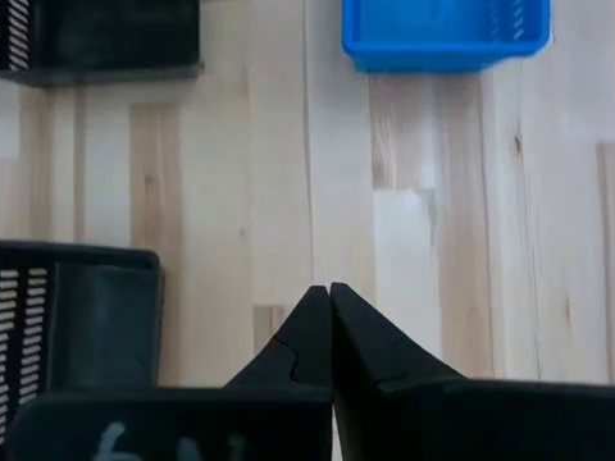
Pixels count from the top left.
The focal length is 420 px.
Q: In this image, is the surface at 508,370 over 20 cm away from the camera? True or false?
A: True
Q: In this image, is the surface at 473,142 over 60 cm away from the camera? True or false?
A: False
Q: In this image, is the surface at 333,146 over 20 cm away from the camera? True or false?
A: True
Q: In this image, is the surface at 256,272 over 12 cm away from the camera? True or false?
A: True
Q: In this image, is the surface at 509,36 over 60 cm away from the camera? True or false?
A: False
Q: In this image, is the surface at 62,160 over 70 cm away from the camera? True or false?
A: False
